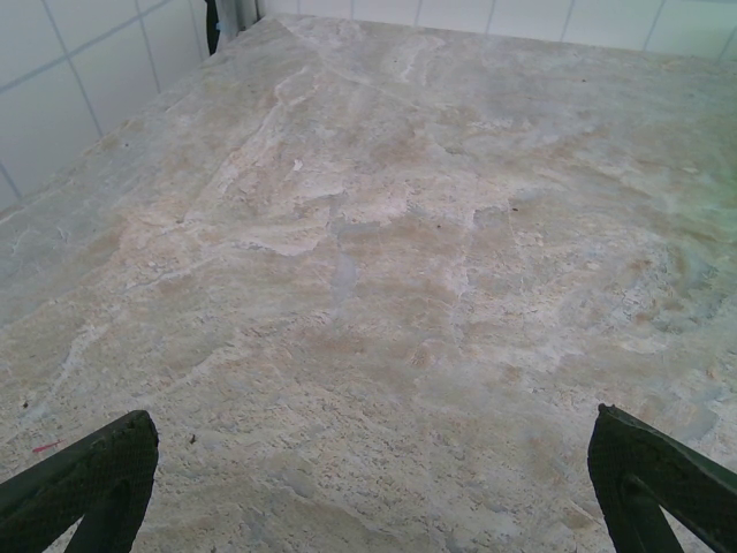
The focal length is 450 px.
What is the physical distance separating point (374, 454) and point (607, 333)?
10.5 cm

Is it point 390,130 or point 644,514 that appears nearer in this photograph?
point 644,514

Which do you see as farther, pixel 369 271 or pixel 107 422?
pixel 369 271

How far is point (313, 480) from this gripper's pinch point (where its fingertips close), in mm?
52

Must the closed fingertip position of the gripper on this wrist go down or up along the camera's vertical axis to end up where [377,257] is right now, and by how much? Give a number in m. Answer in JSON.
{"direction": "up", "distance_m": 0.042}

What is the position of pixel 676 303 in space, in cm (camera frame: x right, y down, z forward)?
(13.1, 1.1, 19.0)

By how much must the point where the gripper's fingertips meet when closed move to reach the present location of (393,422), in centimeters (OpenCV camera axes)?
(0.7, 1.5, 5.4)

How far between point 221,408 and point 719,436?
0.545ft

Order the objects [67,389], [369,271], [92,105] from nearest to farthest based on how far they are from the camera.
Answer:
[67,389] → [369,271] → [92,105]

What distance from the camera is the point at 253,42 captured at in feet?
1.31

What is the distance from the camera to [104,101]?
1.137 ft

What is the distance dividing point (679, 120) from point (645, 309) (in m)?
0.20

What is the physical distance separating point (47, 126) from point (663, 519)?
0.38 metres

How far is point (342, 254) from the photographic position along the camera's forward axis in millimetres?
207

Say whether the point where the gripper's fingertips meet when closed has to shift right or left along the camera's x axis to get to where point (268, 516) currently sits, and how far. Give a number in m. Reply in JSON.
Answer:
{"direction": "left", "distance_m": 0.030}

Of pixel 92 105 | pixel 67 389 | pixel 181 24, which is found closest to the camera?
pixel 67 389

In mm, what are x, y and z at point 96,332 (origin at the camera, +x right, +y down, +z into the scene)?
(-104, 21, 173)

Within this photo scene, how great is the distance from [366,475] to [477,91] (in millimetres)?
292

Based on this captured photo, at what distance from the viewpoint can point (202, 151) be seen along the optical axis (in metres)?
0.27

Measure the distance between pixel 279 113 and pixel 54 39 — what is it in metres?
0.16

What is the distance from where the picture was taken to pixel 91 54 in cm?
32.8

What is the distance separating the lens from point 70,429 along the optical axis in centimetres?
14.5

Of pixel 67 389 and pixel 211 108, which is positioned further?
pixel 211 108

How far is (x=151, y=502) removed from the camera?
130 millimetres

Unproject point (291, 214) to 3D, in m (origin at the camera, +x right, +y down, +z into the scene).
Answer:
(-0.038, -0.032, 0.226)

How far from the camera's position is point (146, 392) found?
0.509ft

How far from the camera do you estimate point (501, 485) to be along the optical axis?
0.446 ft
